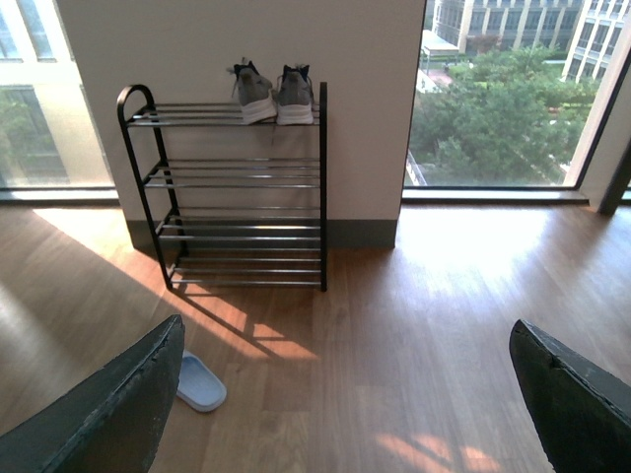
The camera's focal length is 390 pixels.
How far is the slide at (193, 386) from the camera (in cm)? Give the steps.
Real size ≈ 8.3 cm
Endpoints: (181, 398), (209, 371)
Apparent size = √((209 − 181)² + (398 − 371)²) = 39 px
Distance = focal length × real size ÷ apparent size = 390 × 8.3 ÷ 39 = 83.0 cm
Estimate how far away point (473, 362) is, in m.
0.959
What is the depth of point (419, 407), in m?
0.857
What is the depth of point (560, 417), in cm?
8.1
